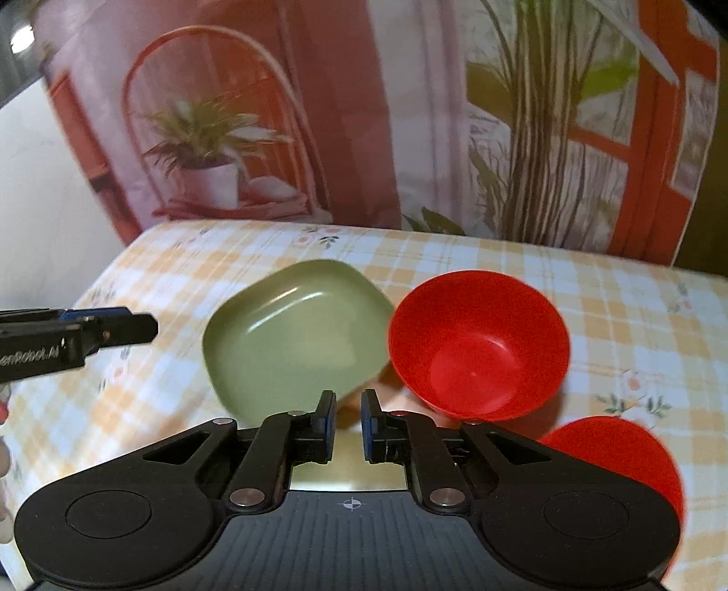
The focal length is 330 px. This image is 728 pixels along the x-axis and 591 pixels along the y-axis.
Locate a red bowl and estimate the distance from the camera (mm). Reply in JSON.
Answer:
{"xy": [478, 346], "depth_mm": 236}

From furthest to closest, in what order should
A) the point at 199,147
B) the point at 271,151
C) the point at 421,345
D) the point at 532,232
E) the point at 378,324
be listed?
the point at 199,147, the point at 271,151, the point at 532,232, the point at 378,324, the point at 421,345

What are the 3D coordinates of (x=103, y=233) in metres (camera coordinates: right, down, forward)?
(-0.796, -0.272, 0.876)

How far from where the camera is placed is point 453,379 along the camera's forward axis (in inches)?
8.94

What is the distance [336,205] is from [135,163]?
460mm

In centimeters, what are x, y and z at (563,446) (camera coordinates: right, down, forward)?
(11.1, 6.7, 14.1)

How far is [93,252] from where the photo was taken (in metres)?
0.88

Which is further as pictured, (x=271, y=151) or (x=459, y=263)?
(x=271, y=151)

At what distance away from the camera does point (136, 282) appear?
1.324 ft

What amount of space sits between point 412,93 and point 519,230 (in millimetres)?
207

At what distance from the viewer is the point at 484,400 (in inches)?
8.34

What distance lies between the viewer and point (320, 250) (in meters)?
0.36

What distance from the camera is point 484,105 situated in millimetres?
283

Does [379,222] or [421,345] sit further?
[379,222]

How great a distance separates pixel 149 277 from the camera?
40.2 cm

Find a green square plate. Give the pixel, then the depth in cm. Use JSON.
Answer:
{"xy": [296, 337], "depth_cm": 28.0}

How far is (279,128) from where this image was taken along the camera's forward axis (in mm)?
401

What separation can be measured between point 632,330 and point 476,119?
0.26 meters

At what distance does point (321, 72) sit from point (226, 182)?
26.0cm
